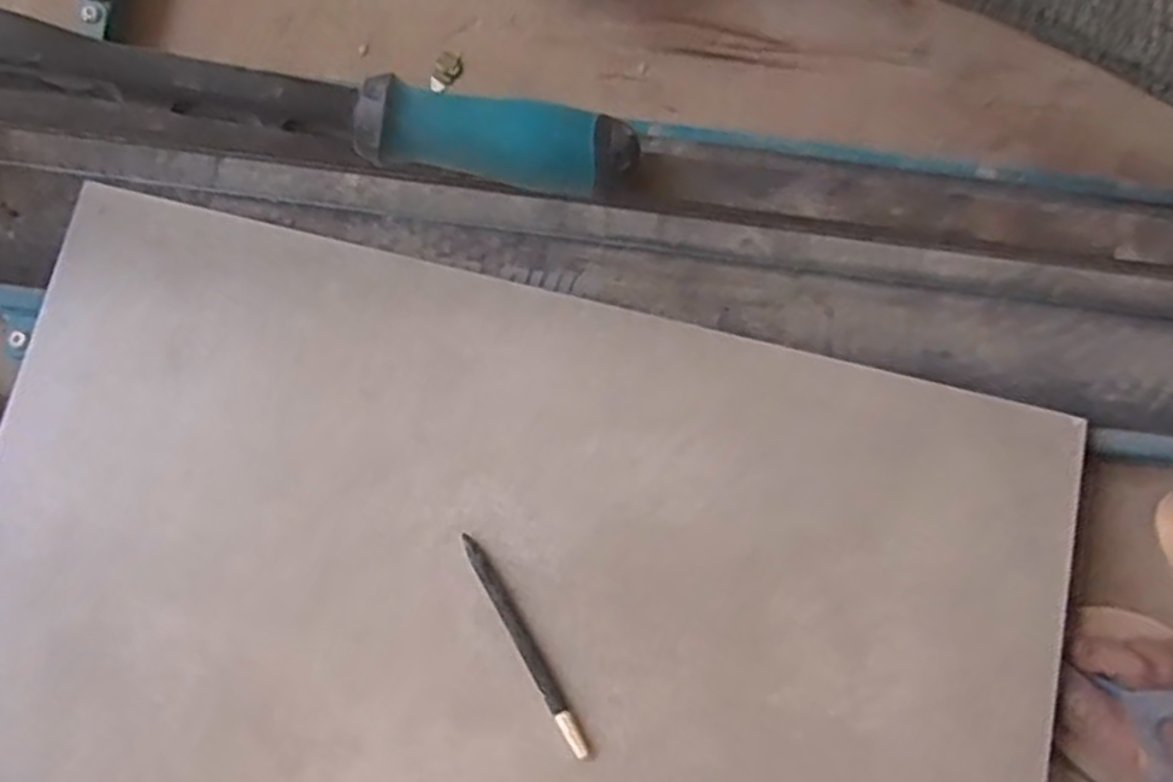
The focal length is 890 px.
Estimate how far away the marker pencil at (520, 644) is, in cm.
48.0
